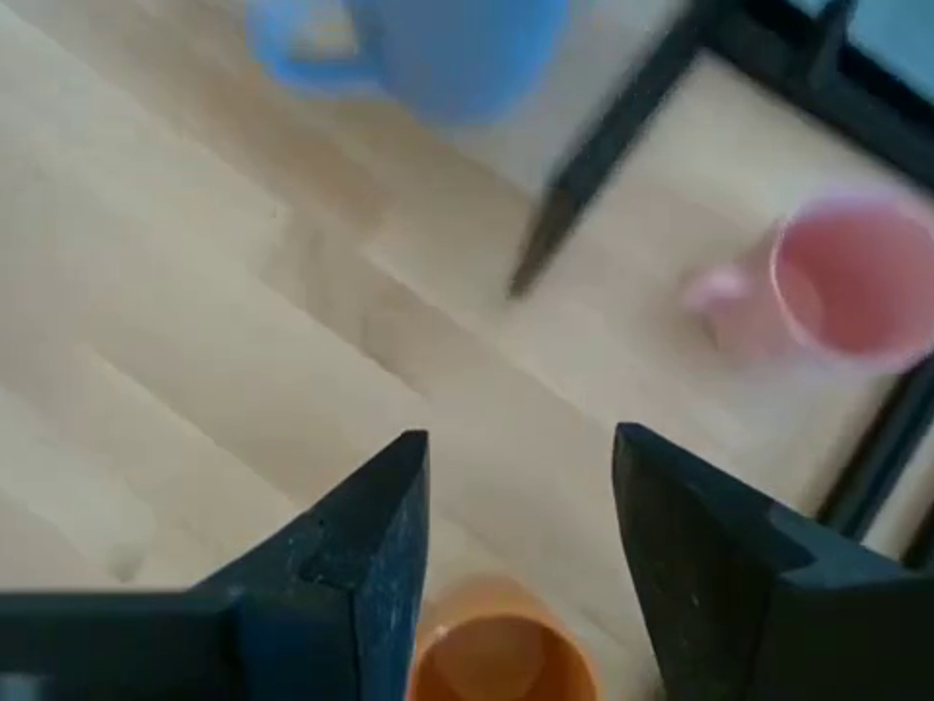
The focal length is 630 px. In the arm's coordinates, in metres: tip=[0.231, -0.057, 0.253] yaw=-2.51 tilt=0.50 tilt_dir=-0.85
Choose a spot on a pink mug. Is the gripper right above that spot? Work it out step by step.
Pink mug: at (861, 283)
Going straight down, the gripper lands at: (500, 445)
Gap right in the picture ≈ 0.197 m
Gap up in the picture ≈ 0.089 m
Picture right, in the arm's axes = (cos(yaw), sin(yaw)) = (cos(-2.51), sin(-2.51)) = (-0.807, -0.590)
Picture up, in the arm's axes = (-sin(yaw), cos(yaw)) = (0.590, -0.807)
Move = gap right × picture right + gap up × picture up = 0.197 × (-0.807, -0.590) + 0.089 × (0.590, -0.807) = (-0.106, -0.188) m
New position = tip + move = (0.231, -0.057) + (-0.106, -0.188) = (0.125, -0.245) m
Length of the move = √((-0.106)² + (-0.188)²) = 0.216 m
Lined up (within 0.02 m)? 0.216 ≥ 0.02, so no
